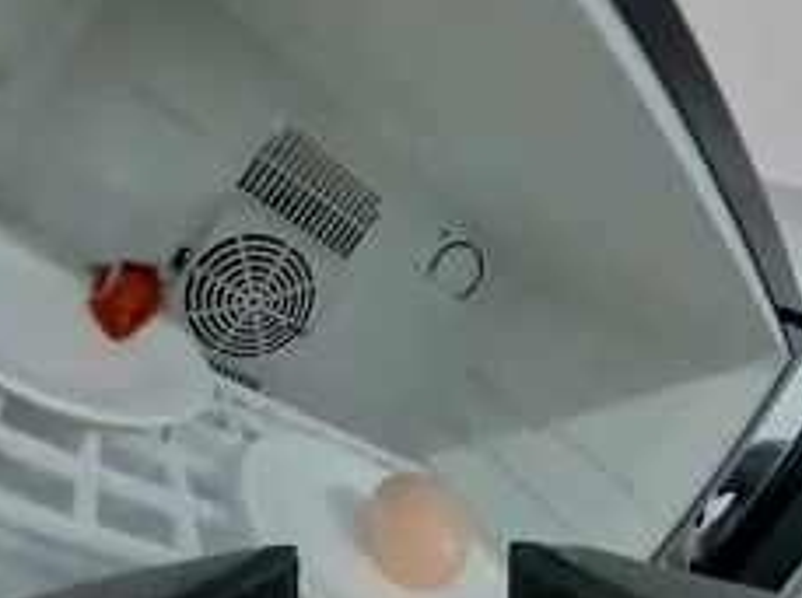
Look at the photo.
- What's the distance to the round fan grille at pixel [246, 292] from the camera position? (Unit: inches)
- 12.0 inches
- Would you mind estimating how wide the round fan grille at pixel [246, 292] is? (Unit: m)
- 0.078 metres
